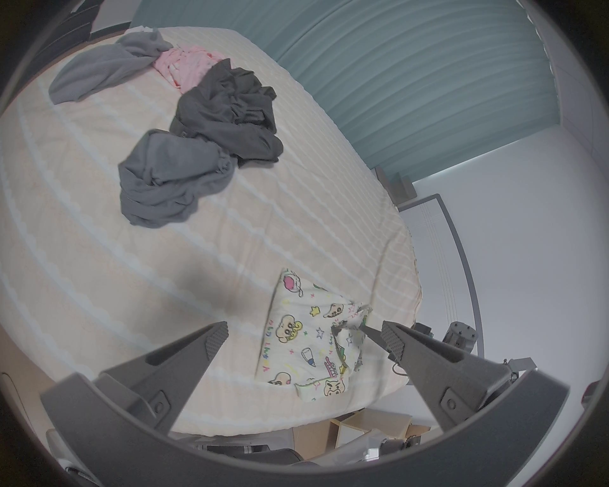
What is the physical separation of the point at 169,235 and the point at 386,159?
5.959 ft

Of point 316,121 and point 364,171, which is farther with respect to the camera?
point 364,171

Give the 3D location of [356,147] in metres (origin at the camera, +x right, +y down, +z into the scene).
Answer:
(0.502, -0.914, 1.396)

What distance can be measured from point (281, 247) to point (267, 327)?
155mm

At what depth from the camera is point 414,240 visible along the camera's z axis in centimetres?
121.6

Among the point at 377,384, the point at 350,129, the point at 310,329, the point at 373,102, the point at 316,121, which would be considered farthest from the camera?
the point at 350,129

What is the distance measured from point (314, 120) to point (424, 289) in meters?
1.25

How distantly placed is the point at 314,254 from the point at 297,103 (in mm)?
745

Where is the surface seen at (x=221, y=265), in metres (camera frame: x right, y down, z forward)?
(-0.125, 0.034, 0.234)

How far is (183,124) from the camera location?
18.2cm

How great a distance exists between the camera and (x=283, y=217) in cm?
35.9

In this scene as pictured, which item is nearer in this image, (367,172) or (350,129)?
(367,172)

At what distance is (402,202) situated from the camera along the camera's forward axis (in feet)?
4.86

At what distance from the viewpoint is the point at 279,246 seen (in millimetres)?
328

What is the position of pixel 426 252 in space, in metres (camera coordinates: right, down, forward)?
(0.944, 0.068, 1.094)

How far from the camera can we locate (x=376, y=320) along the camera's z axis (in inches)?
21.57

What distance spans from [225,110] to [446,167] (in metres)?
2.05

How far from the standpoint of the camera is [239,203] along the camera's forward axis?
0.29 m

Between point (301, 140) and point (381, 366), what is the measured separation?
2.911 ft

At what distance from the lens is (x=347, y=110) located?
1.12 m

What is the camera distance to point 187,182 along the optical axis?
194 millimetres

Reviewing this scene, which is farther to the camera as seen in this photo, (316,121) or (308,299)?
(316,121)

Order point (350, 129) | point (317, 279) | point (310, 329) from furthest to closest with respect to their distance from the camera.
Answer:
point (350, 129) > point (317, 279) > point (310, 329)
